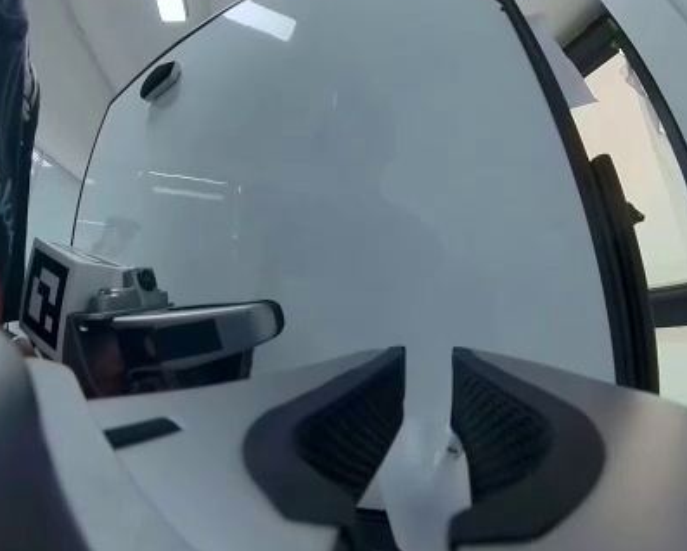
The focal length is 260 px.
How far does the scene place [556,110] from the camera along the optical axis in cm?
16.4

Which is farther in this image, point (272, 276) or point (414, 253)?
point (272, 276)

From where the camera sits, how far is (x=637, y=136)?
0.358 metres

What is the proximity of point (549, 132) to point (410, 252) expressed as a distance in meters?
0.183

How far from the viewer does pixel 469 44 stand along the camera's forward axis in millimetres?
205

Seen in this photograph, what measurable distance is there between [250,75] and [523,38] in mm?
409

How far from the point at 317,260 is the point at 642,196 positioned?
2.887ft

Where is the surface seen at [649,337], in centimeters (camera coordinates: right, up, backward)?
(23.9, -6.9, -12.3)

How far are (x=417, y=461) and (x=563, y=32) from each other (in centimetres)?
113.2

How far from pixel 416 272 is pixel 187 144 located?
43.2cm

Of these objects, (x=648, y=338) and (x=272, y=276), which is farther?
(x=272, y=276)

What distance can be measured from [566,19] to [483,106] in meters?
0.794

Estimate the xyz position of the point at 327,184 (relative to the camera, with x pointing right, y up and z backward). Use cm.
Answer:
(-1.9, 9.5, -27.3)

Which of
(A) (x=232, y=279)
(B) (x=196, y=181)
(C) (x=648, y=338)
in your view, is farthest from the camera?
(B) (x=196, y=181)

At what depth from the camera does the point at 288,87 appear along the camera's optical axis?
1.030 ft

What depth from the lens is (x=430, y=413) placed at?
0.220m

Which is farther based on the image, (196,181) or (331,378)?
(196,181)

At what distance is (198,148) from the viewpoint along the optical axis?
0.387m

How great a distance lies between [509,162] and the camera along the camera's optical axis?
19.0 centimetres

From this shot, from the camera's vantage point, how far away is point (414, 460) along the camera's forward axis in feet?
0.734

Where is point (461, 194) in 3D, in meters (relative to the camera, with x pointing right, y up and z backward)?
(0.105, 0.072, -0.211)

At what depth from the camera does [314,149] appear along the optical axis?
28.4 cm

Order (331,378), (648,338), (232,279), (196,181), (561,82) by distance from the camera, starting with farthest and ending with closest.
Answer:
(196,181) > (232,279) > (561,82) > (648,338) > (331,378)
